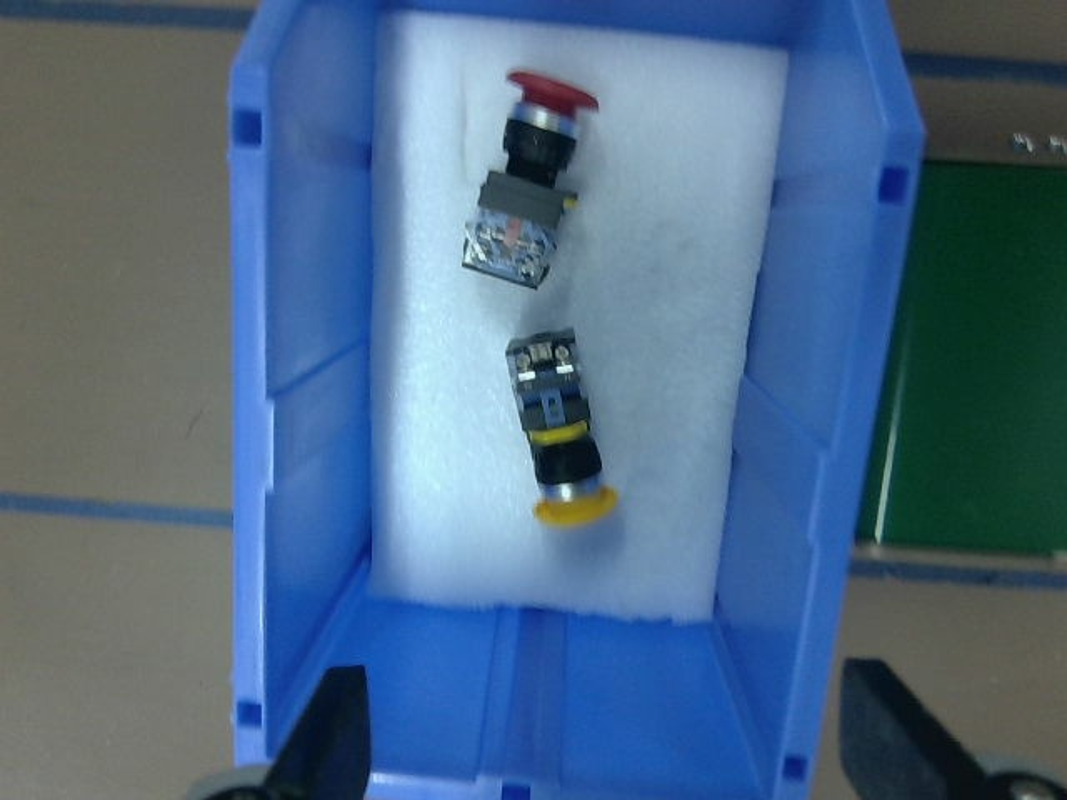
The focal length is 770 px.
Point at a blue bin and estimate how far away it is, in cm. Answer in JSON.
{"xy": [505, 704], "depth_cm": 30.7}
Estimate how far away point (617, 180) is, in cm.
32.8
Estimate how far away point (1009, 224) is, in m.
0.291
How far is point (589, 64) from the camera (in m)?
0.320
